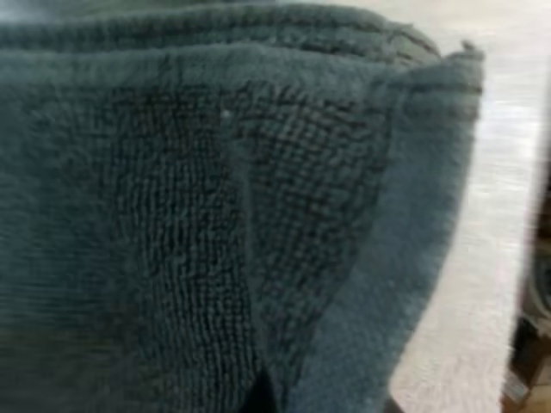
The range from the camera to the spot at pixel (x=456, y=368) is 232 mm.
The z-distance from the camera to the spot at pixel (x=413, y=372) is 223 mm.
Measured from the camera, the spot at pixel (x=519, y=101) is 226 mm away.
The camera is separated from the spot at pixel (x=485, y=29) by 214 mm.
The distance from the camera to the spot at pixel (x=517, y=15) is 219 mm.
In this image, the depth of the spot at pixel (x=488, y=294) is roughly 235 mm.
